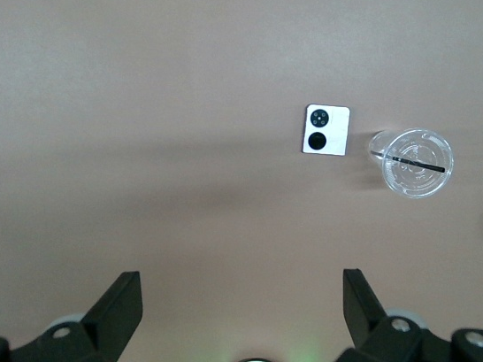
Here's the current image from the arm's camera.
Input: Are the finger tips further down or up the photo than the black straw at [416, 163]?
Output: Down.
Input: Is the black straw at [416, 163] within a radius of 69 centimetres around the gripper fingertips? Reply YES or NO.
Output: YES.
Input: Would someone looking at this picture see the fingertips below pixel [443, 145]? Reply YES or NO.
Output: YES.
